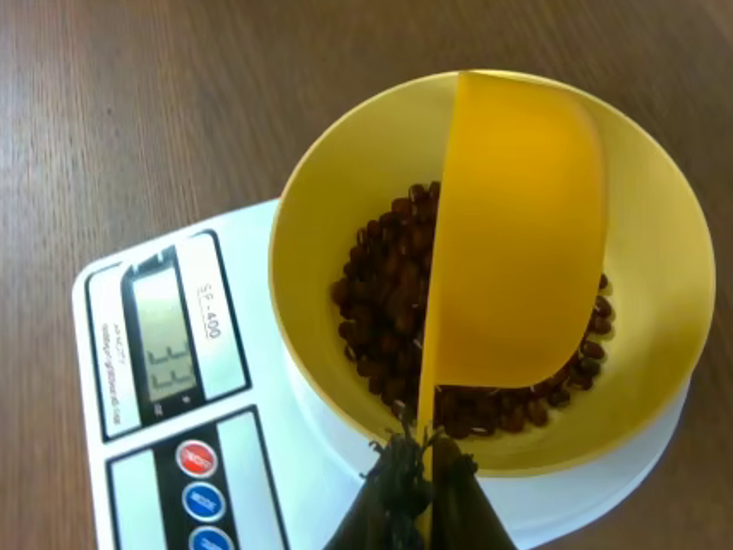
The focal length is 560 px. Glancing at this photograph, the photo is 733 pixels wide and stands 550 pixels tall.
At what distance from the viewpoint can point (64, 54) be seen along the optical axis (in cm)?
30.6

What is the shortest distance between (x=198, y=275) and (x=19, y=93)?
160 mm

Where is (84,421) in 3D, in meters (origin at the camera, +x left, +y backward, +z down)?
(0.107, -0.228, 0.056)

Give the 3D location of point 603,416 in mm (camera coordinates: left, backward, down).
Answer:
(-66, -149, 39)

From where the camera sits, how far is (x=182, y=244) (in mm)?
231

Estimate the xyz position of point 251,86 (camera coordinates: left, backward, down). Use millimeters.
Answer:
(57, -288, -96)

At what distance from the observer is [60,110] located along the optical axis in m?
0.291

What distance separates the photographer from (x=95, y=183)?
27.2cm

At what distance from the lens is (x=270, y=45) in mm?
298

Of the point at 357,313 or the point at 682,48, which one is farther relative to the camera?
the point at 682,48

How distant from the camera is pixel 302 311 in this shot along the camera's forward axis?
16.3 centimetres

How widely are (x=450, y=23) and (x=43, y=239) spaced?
0.226 metres

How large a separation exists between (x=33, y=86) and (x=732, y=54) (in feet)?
1.200

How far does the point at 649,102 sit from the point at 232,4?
23.1cm

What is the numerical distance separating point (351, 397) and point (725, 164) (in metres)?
0.219

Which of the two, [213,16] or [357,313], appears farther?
[213,16]

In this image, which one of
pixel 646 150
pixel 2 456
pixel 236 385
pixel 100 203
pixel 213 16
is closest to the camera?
pixel 646 150

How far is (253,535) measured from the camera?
0.186m

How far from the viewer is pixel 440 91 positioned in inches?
6.78

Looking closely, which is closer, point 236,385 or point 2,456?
point 236,385

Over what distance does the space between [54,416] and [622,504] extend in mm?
218

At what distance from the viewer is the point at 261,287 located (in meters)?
0.218

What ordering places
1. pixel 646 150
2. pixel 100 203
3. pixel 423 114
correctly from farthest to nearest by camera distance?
pixel 100 203, pixel 423 114, pixel 646 150
